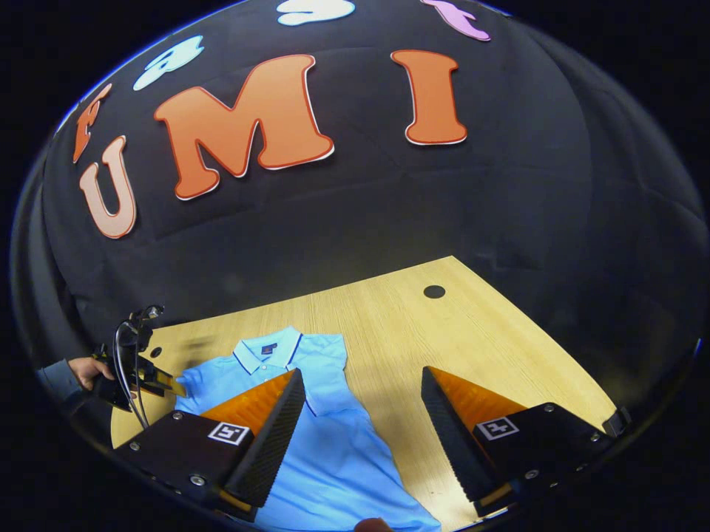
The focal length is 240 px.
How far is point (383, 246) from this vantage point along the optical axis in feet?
1.89

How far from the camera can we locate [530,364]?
11.45 inches

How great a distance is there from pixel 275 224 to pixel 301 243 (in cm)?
7.7

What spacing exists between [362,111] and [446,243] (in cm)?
42.8

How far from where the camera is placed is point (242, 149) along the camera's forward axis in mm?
366

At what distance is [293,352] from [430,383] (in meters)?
0.36

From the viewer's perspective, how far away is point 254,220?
46.5cm

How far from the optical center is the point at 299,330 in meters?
0.50

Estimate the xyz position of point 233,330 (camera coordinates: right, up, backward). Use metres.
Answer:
(-0.309, -0.184, -0.527)

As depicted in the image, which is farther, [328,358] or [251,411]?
[328,358]

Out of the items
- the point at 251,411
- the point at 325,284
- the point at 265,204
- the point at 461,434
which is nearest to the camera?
the point at 461,434

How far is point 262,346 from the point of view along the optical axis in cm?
45.7

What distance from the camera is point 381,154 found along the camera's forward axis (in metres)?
0.43

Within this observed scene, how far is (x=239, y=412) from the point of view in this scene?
0.272ft

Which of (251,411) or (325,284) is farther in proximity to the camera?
(325,284)

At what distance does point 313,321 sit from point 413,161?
455mm

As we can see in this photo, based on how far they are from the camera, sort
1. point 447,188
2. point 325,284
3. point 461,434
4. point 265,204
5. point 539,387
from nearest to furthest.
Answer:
point 461,434
point 539,387
point 265,204
point 447,188
point 325,284

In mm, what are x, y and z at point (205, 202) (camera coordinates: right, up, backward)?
(-310, 154, -411)

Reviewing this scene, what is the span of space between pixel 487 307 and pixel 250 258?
54.4 centimetres

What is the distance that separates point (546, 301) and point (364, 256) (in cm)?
63.7

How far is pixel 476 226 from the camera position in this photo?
0.58m

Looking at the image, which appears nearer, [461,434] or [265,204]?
[461,434]

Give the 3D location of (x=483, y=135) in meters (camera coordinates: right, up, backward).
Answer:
(0.300, 0.351, -0.420)
